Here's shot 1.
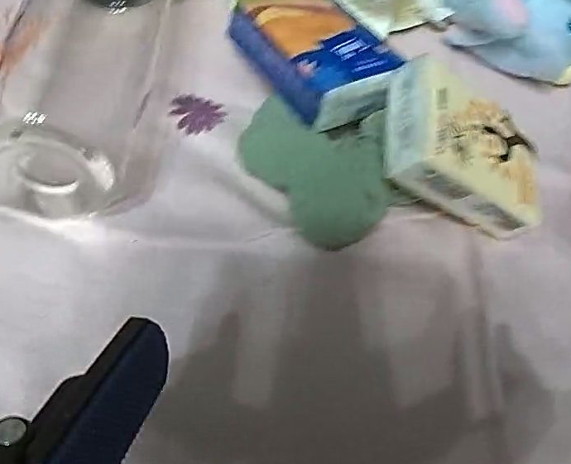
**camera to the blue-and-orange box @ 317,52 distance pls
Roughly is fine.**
19 centimeters

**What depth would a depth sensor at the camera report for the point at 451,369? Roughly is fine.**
17 centimeters

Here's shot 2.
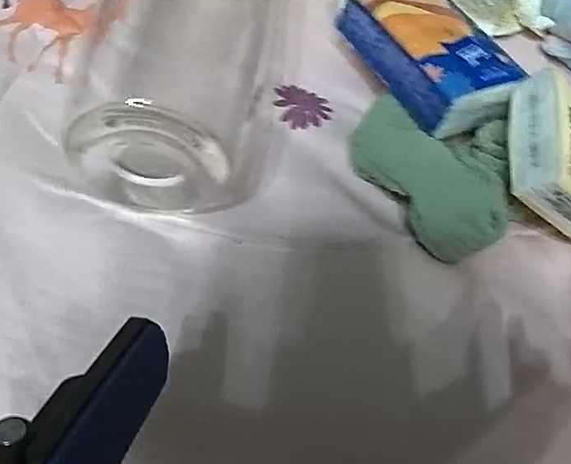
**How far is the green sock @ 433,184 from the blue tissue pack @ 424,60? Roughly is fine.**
5 centimeters

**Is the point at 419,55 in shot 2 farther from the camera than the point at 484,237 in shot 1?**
nope

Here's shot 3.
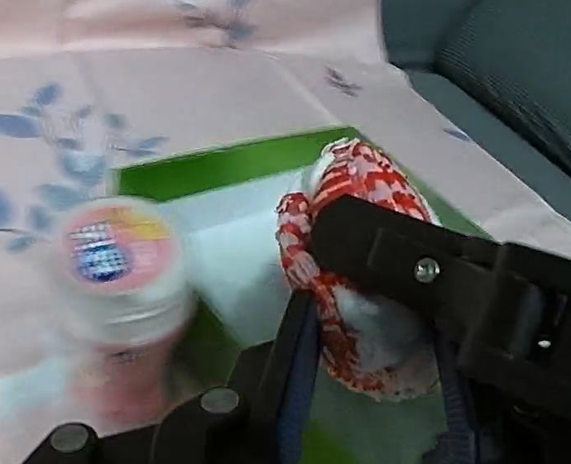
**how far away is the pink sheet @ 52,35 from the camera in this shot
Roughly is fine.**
51 centimeters

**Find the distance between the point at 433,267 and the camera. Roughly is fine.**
9 centimeters

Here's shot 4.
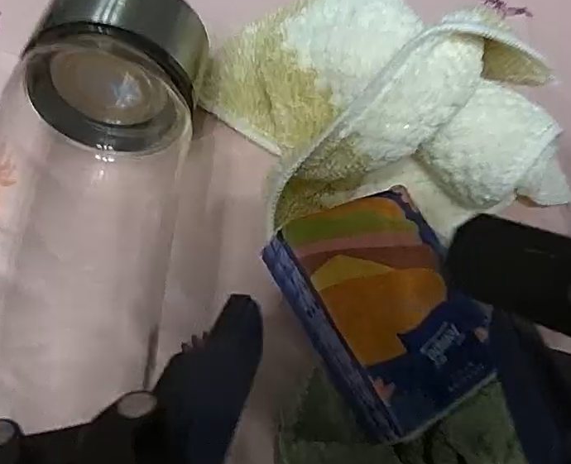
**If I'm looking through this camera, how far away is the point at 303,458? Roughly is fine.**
14 centimeters

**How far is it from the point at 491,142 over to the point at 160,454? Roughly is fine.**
14 centimeters

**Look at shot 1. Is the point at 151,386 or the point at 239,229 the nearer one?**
the point at 151,386

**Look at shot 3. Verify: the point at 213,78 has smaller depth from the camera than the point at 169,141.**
nope

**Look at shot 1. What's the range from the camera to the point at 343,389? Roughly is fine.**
16 centimeters

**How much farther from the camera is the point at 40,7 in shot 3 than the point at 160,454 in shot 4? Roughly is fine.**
40 centimeters

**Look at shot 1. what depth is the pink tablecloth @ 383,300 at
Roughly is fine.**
18 centimeters

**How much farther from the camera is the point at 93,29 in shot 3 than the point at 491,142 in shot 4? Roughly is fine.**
36 centimeters

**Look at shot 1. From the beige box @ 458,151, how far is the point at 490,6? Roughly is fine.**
11 centimeters

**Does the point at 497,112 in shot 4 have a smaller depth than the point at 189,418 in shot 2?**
nope

